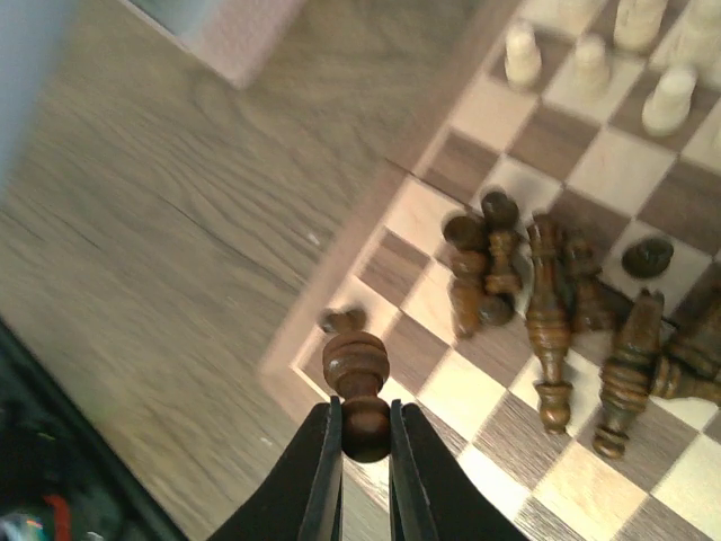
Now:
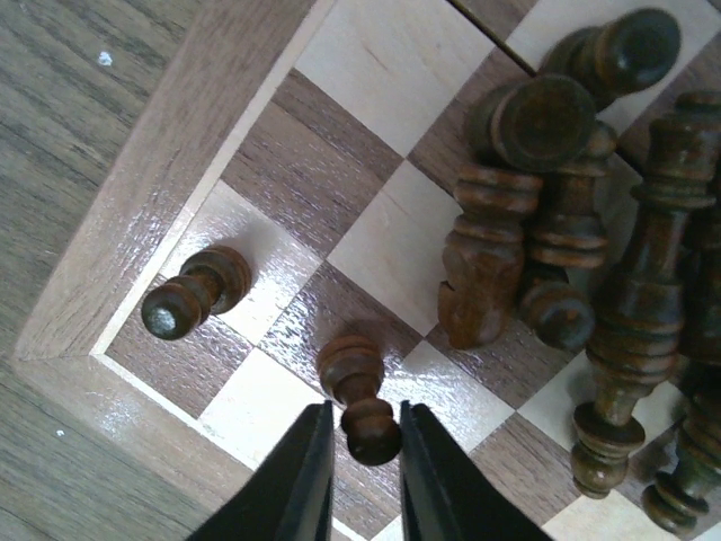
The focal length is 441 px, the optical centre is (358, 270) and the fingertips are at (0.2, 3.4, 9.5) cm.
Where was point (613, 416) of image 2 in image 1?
[549, 376]
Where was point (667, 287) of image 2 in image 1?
[548, 295]
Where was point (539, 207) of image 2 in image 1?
[485, 268]
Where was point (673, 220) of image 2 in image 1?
[543, 263]
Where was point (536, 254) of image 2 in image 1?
[486, 288]
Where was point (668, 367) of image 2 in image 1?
[561, 337]
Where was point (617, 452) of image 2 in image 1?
[553, 394]
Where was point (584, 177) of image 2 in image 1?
[502, 251]
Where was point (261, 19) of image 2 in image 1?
[371, 211]
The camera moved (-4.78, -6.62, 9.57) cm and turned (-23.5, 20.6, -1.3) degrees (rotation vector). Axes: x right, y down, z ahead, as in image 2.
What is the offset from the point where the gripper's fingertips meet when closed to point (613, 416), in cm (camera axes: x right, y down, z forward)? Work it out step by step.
Same point in image 1: (549, 376)
Lens distortion: small
Corrected for the turn = (549, 376) rotated by (23.5, -20.6, 1.3) degrees = (376, 192)
Disparity in x = 376 − 613 = -237 px
Pixels from centre = 376 − 358 = 18 px
Depth = (focal length × move right − pixels from centre × move ahead) ÷ disparity = (441 × (-4.78) − 18 × 9.57) ÷ (-237) = (-2107.98 − 172.26) ÷ (-237) = -2280.24 ÷ (-237) = 9.6 cm
Right of the camera = (x − centre x) × depth ÷ focal length = (613 − 358) × 9.6 ÷ 441 = 5.6 cm
Down from the camera = (y − centre y) × depth ÷ focal length = (416 − 270) × 9.6 ÷ 441 = 3.2 cm
From the fingertips = (right, down, depth) − fingertips = (5.6, 3.2, 9.6) − (0.2, 3.4, 9.5) = (5.4, -0.2, 0.1) cm
Between the fingers? no
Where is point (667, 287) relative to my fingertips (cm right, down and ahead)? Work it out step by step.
Same point in image 1: (548, 295)
Lens distortion: small
Corrected for the turn = (548, 295) rotated by (23.5, -20.6, 1.3) degrees = (384, 114)
Disparity in x = 384 − 667 = -283 px
Pixels from centre = 384 − 358 = 26 px
Depth = (focal length × move right − pixels from centre × move ahead) ÷ disparity = (441 × (-4.78) − 26 × 9.57) ÷ (-283) = (-2107.98 − 248.82) ÷ (-283) = -2356.8 ÷ (-283) = 8.3 cm
Right of the camera = (x − centre x) × depth ÷ focal length = (667 − 358) × 8.3 ÷ 441 = 5.8 cm
Down from the camera = (y − centre y) × depth ÷ focal length = (287 − 270) × 8.3 ÷ 441 = 0.3 cm
From the fingertips = (right, down, depth) − fingertips = (5.8, 0.3, 8.3) − (0.2, 3.4, 9.5) = (5.6, -3.1, -1.2) cm
Between the fingers? no
